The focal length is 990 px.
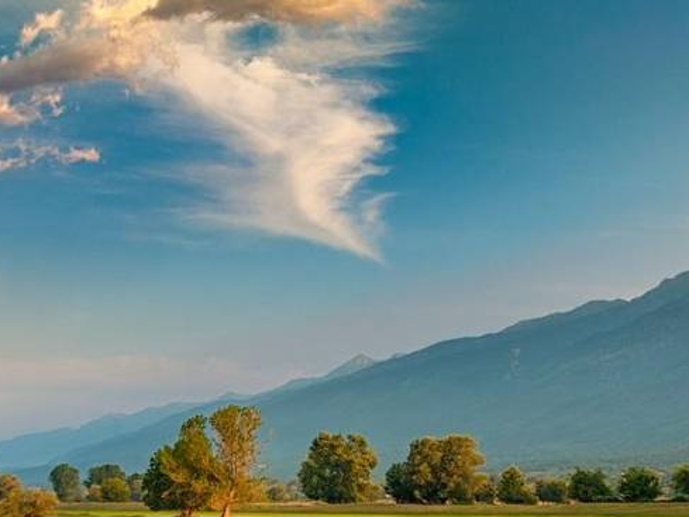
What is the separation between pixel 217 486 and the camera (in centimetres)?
6686

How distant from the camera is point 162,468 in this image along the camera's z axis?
221ft

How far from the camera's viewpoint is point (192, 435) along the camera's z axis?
217 ft

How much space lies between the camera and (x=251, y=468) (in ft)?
222
